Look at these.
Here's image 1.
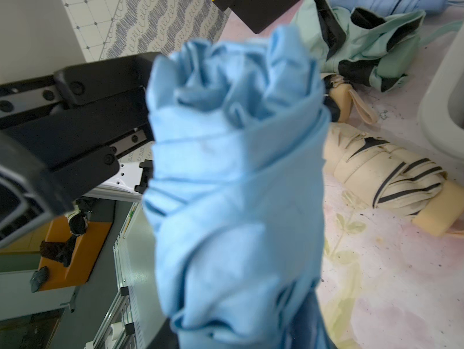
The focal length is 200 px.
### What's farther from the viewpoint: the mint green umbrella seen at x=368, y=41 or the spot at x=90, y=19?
The spot at x=90, y=19

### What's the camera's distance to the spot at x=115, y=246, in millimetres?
About 882 mm

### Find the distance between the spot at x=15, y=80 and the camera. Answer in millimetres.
About 104 mm

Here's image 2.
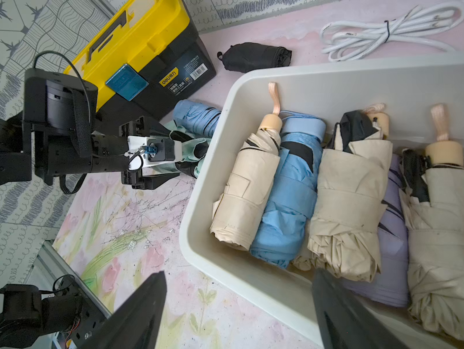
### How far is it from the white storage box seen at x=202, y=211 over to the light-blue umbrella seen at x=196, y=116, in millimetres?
About 261 mm

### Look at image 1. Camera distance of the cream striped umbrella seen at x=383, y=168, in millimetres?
About 211 mm

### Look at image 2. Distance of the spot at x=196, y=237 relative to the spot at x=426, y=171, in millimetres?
About 248 mm

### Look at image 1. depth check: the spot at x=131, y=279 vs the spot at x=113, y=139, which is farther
The spot at x=131, y=279

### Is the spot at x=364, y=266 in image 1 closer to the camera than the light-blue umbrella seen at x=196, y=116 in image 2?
Yes

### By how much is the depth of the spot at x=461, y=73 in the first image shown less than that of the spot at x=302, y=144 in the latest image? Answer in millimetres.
121 mm

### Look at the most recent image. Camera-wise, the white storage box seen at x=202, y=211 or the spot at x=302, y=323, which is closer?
The spot at x=302, y=323

